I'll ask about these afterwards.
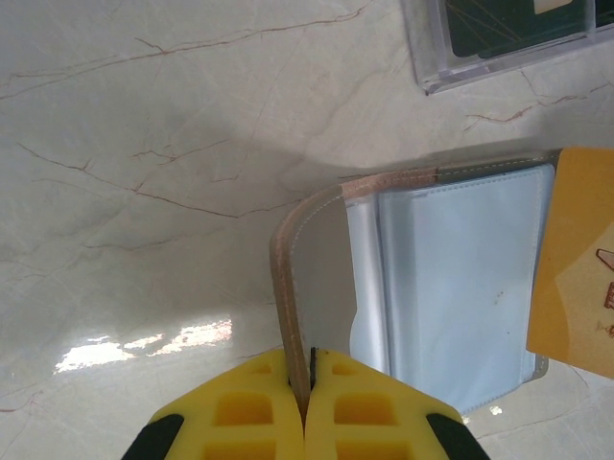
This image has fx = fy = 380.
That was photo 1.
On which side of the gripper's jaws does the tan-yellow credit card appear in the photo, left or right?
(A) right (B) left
(A) right
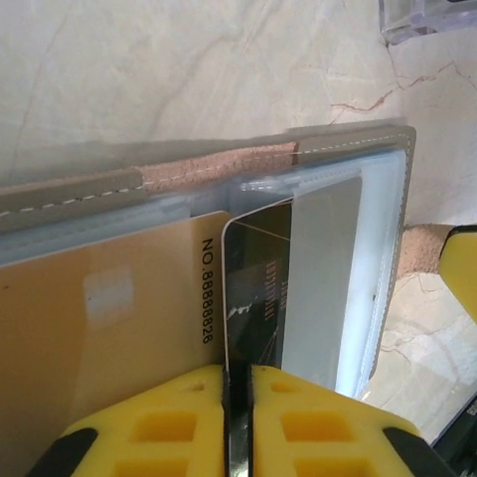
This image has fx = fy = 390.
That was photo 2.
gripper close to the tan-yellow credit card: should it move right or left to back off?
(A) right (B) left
(A) right
